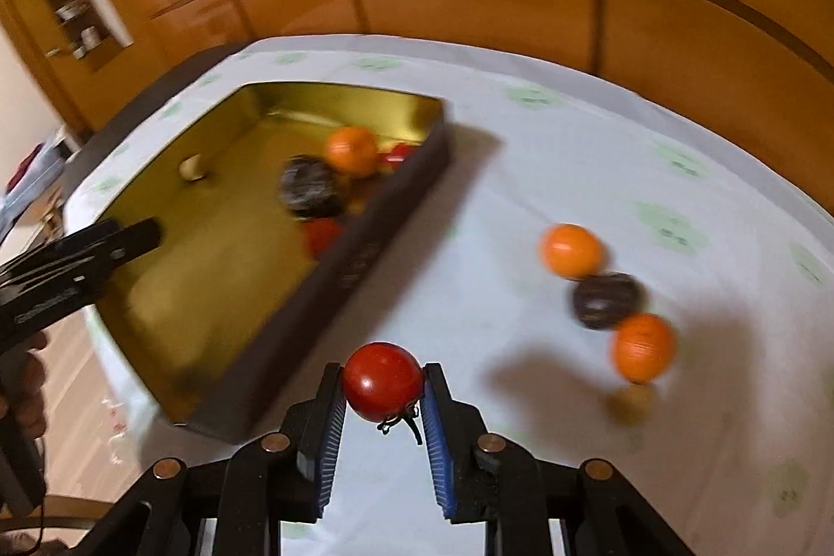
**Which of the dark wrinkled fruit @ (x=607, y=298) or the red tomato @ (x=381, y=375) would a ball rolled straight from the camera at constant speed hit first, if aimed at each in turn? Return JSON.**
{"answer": "the red tomato"}

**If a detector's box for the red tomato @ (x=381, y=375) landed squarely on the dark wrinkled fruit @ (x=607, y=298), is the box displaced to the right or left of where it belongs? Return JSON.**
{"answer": "right"}

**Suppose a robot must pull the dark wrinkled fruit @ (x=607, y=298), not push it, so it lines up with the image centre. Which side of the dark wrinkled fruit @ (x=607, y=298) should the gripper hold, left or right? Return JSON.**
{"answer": "left"}

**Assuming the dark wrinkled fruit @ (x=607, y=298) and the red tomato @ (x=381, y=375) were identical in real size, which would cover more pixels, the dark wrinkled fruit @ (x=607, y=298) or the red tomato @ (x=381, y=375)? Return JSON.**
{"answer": "the red tomato"}

